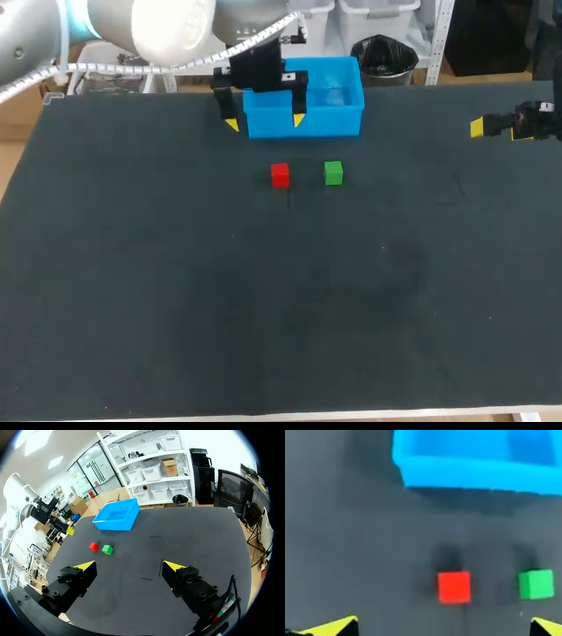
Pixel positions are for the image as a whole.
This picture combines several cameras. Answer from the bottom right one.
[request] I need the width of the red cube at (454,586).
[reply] 3.3 cm, roughly.
